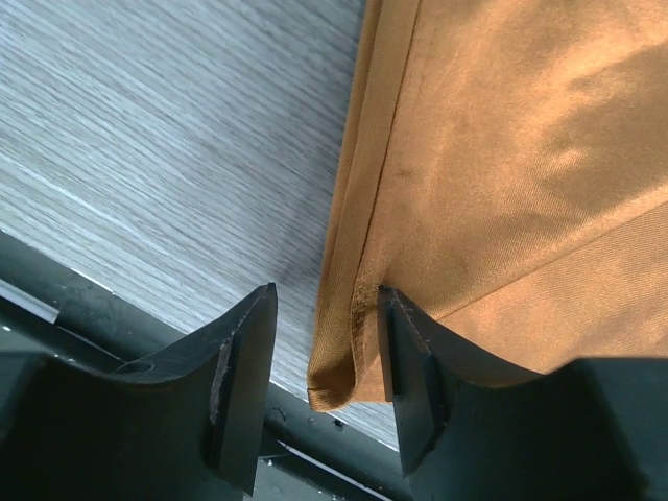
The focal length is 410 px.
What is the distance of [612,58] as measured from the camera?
12.1 cm

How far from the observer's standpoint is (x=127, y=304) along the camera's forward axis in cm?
18.2

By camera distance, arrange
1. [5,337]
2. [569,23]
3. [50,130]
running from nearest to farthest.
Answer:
[569,23] → [50,130] → [5,337]

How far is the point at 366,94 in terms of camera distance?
122 millimetres

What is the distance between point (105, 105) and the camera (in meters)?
0.135

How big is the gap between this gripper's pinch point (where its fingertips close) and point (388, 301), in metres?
0.025

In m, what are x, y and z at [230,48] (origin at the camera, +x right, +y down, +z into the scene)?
(-0.033, -0.063, 0.126)

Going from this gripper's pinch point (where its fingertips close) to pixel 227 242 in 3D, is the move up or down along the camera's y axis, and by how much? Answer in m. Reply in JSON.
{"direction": "up", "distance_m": 0.021}

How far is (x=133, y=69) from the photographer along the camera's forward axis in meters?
0.130

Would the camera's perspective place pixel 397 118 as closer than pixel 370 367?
Yes

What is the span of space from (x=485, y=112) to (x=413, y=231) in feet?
0.147

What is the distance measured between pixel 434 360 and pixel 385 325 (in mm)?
55

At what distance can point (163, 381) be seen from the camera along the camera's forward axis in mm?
60

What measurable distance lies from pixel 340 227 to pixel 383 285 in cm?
2.9

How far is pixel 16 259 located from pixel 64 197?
0.168 feet

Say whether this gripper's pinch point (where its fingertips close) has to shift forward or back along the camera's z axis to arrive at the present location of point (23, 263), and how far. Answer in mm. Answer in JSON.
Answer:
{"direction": "forward", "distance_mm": 25}

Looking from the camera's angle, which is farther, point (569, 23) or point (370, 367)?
point (370, 367)

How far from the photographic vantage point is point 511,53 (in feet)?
0.400

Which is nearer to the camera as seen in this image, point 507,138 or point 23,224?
point 507,138

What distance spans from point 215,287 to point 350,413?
8.2 centimetres

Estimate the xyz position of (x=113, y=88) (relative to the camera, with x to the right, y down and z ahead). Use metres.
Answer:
(-0.073, -0.053, 0.133)

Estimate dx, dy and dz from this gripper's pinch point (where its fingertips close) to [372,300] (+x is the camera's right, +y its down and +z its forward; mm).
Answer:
(16, 0, 2)

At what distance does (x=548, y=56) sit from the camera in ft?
0.399

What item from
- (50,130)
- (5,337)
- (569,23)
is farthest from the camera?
(5,337)

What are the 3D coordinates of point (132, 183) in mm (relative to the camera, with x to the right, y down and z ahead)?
(-72, -24, 145)

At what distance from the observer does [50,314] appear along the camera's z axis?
0.608ft

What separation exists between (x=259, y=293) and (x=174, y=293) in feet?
0.154
